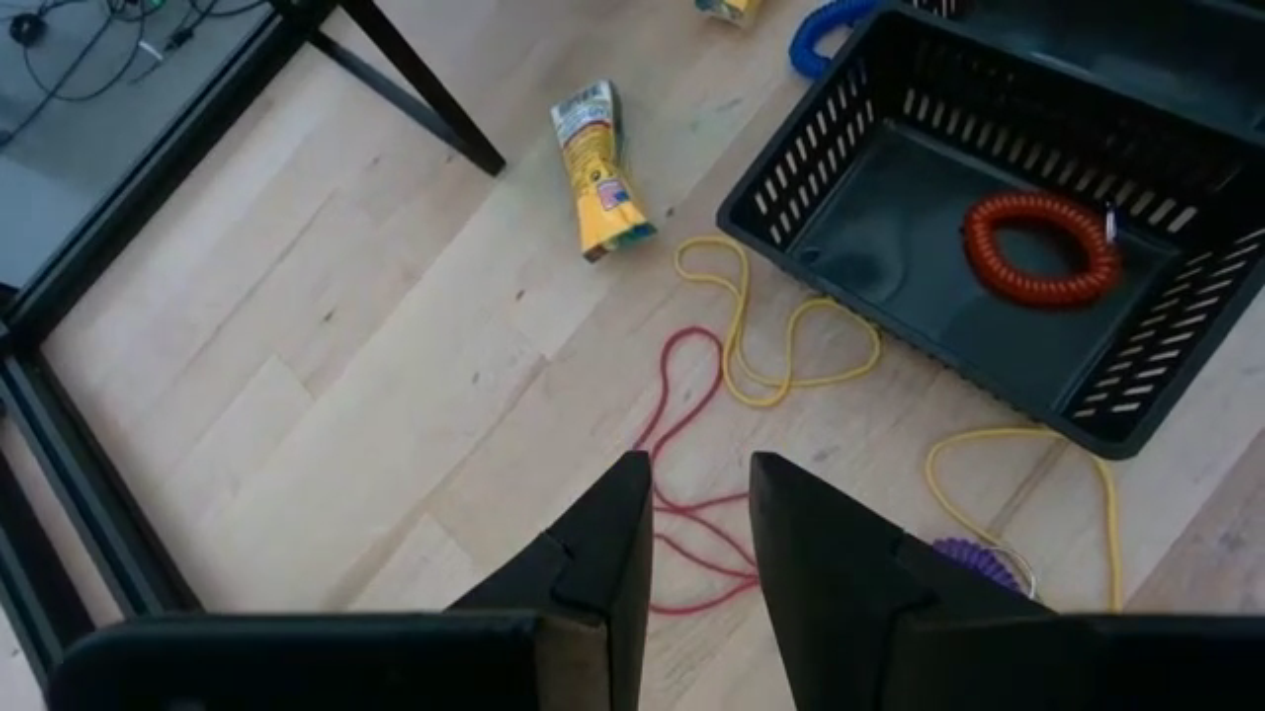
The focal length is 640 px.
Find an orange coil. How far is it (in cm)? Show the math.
Position in the image: (1056, 293)
Edges: (1042, 194), (1042, 307)
Size in the image = 307 − 194 = 113 px
Real size ≈ 4.5 cm
Depth = focal length × real size / size in the image = 640 × 4.5 / 113 = 25.5 cm
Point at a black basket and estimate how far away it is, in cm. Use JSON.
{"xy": [937, 121], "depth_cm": 27.1}
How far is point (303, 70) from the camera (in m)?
0.42
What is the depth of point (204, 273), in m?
0.40
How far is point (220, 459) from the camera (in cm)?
35.6
